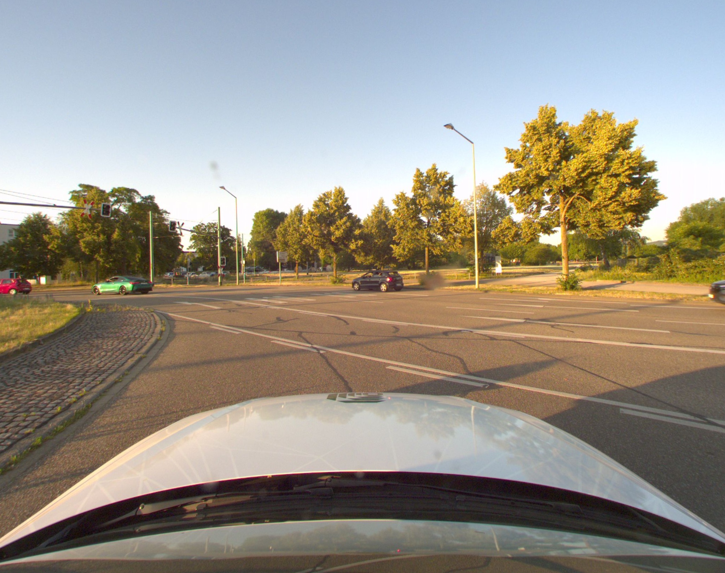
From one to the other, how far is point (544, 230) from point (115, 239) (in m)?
42.9

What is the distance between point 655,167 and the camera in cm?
1806

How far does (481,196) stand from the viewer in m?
32.1

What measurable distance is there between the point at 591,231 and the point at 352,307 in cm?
1375

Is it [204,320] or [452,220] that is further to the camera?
[452,220]

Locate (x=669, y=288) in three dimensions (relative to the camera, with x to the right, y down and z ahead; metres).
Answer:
(16.31, 0.05, 18.95)

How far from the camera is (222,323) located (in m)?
9.67

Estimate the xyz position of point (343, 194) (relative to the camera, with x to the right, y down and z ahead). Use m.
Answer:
(-1.86, -8.90, 32.90)

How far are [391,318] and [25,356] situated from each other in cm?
808

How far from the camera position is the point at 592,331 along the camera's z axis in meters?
8.13

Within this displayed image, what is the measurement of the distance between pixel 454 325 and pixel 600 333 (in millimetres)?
3152

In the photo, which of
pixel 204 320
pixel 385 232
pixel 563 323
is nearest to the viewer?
pixel 563 323

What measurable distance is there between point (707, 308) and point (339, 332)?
1294 cm

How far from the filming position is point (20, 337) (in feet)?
22.7

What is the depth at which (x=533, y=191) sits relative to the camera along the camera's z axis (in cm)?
1933

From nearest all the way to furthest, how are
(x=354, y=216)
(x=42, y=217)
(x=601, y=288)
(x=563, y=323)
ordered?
(x=563, y=323) < (x=601, y=288) < (x=354, y=216) < (x=42, y=217)

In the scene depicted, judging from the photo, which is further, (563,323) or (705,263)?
(705,263)

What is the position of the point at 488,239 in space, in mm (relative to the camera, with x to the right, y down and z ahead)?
(12000, -4432, 32967)

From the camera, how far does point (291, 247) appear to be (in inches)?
1780

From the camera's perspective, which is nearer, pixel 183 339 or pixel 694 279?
pixel 183 339

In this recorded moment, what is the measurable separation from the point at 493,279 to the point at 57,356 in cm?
3000

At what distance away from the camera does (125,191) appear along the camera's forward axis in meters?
45.1

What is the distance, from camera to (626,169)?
15679 mm
